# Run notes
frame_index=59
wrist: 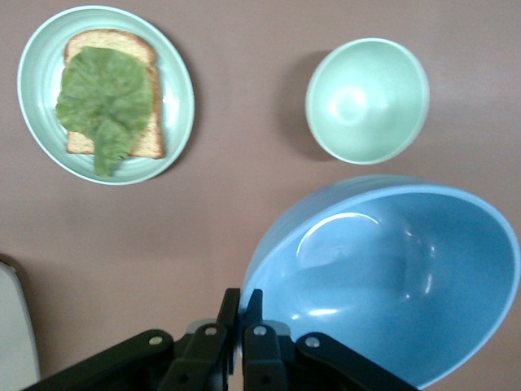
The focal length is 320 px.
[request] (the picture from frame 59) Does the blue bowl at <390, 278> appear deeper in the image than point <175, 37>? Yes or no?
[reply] no
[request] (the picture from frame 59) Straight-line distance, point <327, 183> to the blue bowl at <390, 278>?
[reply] 25.0 cm
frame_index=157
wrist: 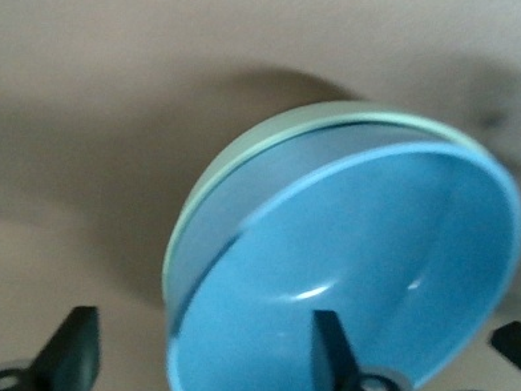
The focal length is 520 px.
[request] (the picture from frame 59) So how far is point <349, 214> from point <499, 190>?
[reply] 38.4 cm
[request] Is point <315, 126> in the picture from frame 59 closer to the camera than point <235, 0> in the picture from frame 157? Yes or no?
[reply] no
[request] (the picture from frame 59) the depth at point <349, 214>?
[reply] 18.3 cm
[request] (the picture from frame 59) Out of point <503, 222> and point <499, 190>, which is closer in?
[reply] point <503, 222>
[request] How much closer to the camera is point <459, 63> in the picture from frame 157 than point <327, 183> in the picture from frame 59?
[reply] 21.5 cm
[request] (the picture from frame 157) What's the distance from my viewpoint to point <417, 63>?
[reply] 21.2 cm
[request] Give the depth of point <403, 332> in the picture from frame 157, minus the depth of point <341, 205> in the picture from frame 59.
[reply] 11.7 cm
